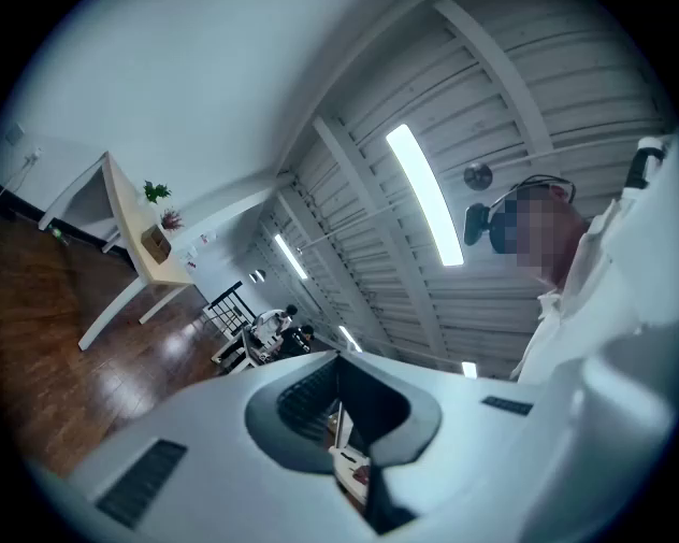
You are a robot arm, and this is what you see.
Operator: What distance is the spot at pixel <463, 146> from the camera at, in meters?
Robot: About 1.022 m
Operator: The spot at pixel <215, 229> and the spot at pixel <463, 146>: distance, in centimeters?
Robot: About 419.1 cm
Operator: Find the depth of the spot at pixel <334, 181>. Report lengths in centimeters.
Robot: About 225.7 cm
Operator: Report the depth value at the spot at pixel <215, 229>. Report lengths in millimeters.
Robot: About 2905 mm
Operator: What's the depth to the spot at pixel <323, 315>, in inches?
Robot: About 202.4 in
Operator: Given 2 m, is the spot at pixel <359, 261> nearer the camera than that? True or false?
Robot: False
